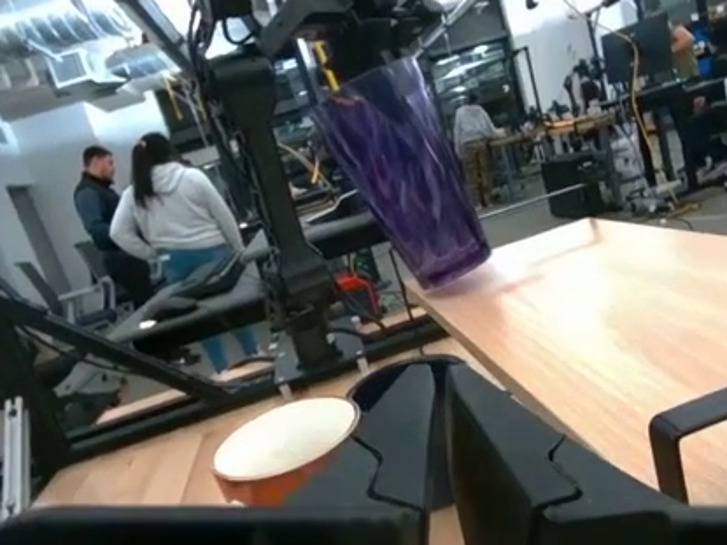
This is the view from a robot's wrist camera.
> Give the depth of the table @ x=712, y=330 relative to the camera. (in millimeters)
256 mm
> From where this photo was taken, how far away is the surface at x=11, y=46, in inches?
147.5 in
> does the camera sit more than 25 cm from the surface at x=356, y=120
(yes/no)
yes
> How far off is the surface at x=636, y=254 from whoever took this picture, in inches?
15.7 in
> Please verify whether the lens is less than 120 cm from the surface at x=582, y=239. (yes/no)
yes
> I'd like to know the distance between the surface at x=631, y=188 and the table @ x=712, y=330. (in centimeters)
402.6 cm
